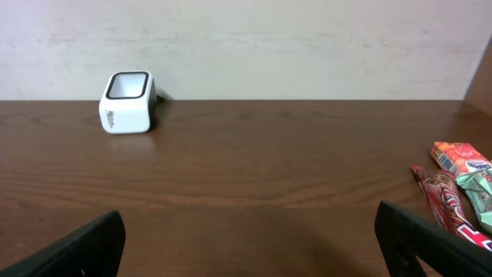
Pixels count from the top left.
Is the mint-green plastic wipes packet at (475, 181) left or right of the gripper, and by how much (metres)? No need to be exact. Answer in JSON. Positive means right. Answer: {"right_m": 0.31}
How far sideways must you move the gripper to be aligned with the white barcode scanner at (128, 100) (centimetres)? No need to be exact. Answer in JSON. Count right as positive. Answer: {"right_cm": -21}
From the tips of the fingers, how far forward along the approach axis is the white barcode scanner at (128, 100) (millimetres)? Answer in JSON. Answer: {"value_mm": 370}
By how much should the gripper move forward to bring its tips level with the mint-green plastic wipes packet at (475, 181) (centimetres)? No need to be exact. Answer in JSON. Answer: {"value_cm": 20}
